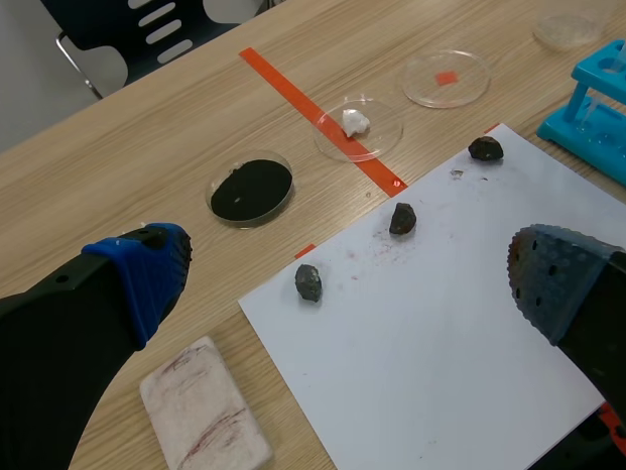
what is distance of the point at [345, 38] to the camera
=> 0.502 m
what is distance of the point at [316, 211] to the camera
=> 0.363 m
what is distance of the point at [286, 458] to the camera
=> 0.257 m
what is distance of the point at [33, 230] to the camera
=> 0.417 m
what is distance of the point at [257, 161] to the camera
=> 0.407 m
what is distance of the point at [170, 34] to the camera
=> 1.085 m
